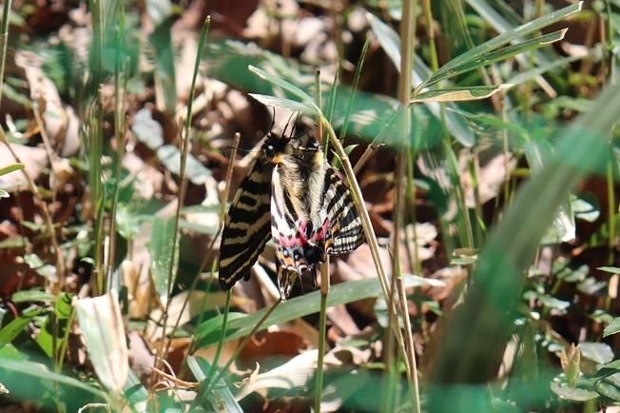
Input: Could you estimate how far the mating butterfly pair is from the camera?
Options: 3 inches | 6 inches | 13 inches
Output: 13 inches
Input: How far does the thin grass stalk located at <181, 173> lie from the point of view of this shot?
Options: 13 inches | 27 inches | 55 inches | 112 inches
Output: 13 inches
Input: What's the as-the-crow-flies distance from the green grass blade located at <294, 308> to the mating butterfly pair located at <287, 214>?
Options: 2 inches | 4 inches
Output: 2 inches
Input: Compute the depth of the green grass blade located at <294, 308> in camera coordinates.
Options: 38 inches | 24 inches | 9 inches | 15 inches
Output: 15 inches
